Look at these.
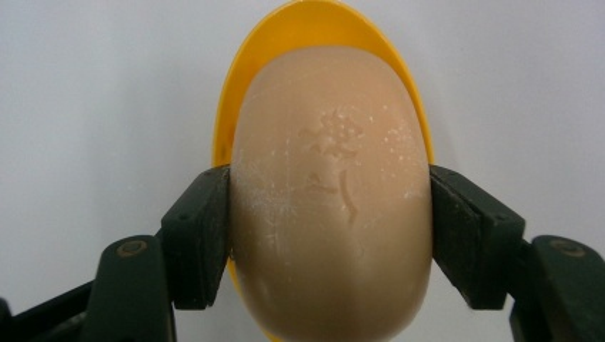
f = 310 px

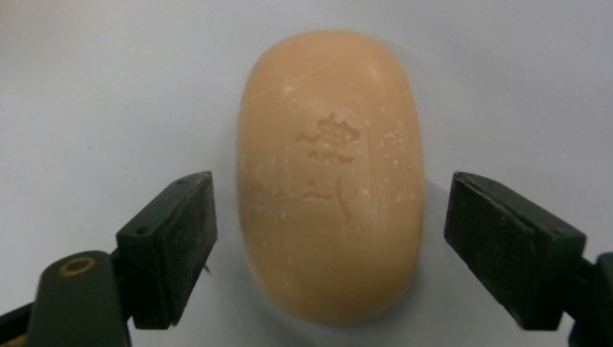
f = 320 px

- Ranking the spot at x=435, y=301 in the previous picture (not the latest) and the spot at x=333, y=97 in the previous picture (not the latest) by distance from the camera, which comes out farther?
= spot at x=435, y=301 in the previous picture (not the latest)
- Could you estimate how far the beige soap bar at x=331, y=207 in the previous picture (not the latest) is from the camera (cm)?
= 7.1
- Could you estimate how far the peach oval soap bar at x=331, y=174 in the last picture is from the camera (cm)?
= 8.8
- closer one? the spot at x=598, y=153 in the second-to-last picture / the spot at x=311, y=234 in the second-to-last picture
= spot at x=311, y=234 in the second-to-last picture
